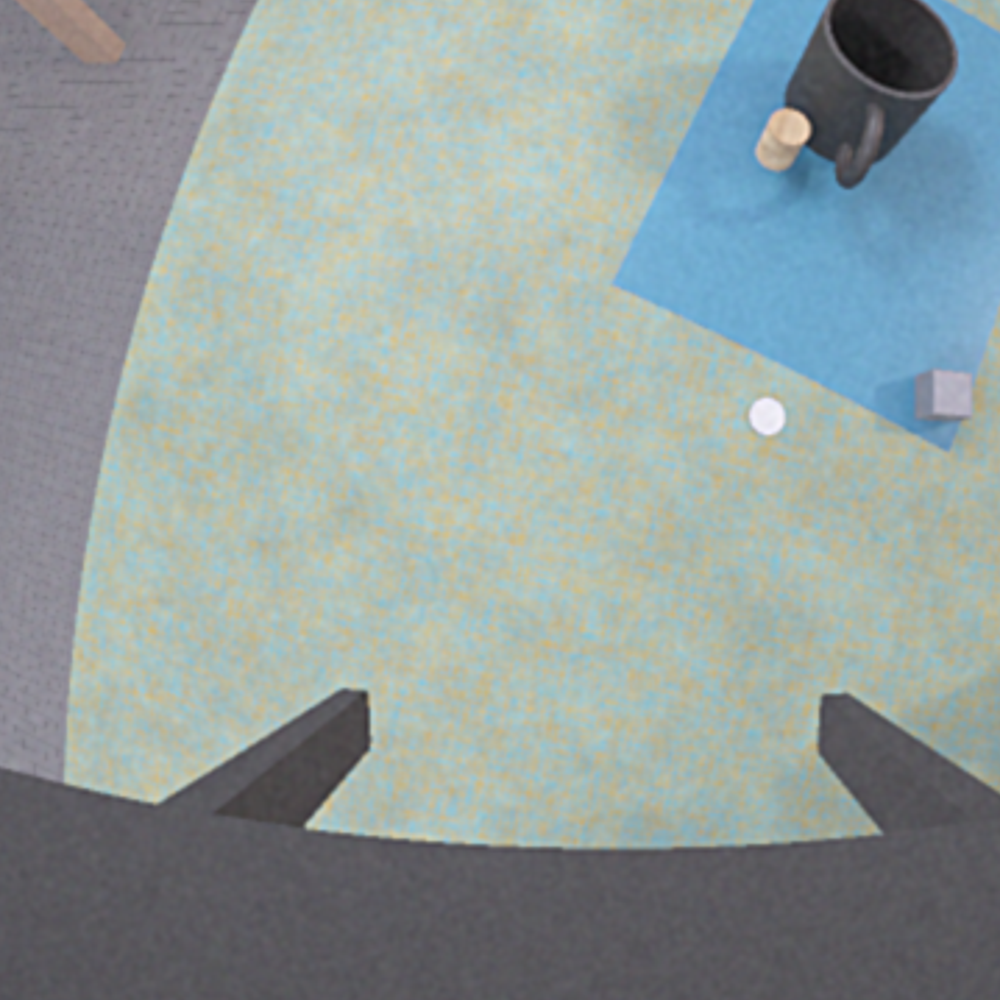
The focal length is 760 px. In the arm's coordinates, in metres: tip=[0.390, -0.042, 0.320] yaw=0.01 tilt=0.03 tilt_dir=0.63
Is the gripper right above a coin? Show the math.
Coin: pixel (767, 416)
Spot straight below the gripper: (586, 594)
Error right in the picture: about 0.099 m
Error up in the picture: about 0.097 m
Picture right, in the arm's axes = (cos(yaw), sin(yaw)) = (cos(0.01), sin(0.01)) = (1.000, 0.010)
Picture up, in the arm's axes = (-sin(yaw), cos(yaw)) = (-0.010, 1.000)
Move = error right * picture right + error up * picture up = 0.099 * (1.000, 0.010) + 0.097 * (-0.010, 1.000) = (0.098, 0.098) m
Goal = tip + move = (0.390, -0.042) + (0.098, 0.098) = (0.488, 0.056) m
Length of the move = sqrt(0.098^2 + 0.098^2) = 0.139 m
Lined up (within 0.02 m)? 0.139 >= 0.02, so no
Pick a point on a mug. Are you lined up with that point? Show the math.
Mug: pixel (887, 54)
Spot straight below the gripper: (586, 594)
Error right in the picture: about 0.181 m
Error up in the picture: about 0.319 m
Picture right, in the arm's axes = (cos(yaw), sin(yaw)) = (cos(0.01), sin(0.01)) = (1.000, 0.010)
Picture up, in the arm's axes = (-sin(yaw), cos(yaw)) = (-0.010, 1.000)
Move = error right * picture right + error up * picture up = 0.181 * (1.000, 0.010) + 0.319 * (-0.010, 1.000) = (0.178, 0.321) m
Goal = tip + move = (0.390, -0.042) + (0.178, 0.321) = (0.568, 0.279) m
Length of the move = sqrt(0.178^2 + 0.321^2) = 0.367 m
Lined up (within 0.02 m)? 0.367 >= 0.02, so no
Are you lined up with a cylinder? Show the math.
Cylinder: pixel (784, 140)
Spot straight below the gripper: (586, 594)
Error right in the picture: about 0.107 m
Error up in the picture: about 0.247 m
Picture right, in the arm's axes = (cos(yaw), sin(yaw)) = (cos(0.01), sin(0.01)) = (1.000, 0.010)
Picture up, in the arm's axes = (-sin(yaw), cos(yaw)) = (-0.010, 1.000)
Move = error right * picture right + error up * picture up = 0.107 * (1.000, 0.010) + 0.247 * (-0.010, 1.000) = (0.105, 0.248) m
Goal = tip + move = (0.390, -0.042) + (0.105, 0.248) = (0.495, 0.206) m
Length of the move = sqrt(0.105^2 + 0.248^2) = 0.269 m
Lined up (within 0.02 m)? 0.269 >= 0.02, so no
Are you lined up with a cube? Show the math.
Cube: pixel (942, 396)
Spot straight below the gripper: (586, 594)
Error right in the picture: about 0.196 m
Error up in the picture: about 0.107 m
Picture right, in the arm's axes = (cos(yaw), sin(yaw)) = (cos(0.01), sin(0.01)) = (1.000, 0.010)
Picture up, in the arm's axes = (-sin(yaw), cos(yaw)) = (-0.010, 1.000)
Move = error right * picture right + error up * picture up = 0.196 * (1.000, 0.010) + 0.107 * (-0.010, 1.000) = (0.195, 0.109) m
Goal = tip + move = (0.390, -0.042) + (0.195, 0.109) = (0.585, 0.067) m
Length of the move = sqrt(0.195^2 + 0.109^2) = 0.223 m
Lined up (within 0.02 m)? 0.223 >= 0.02, so no
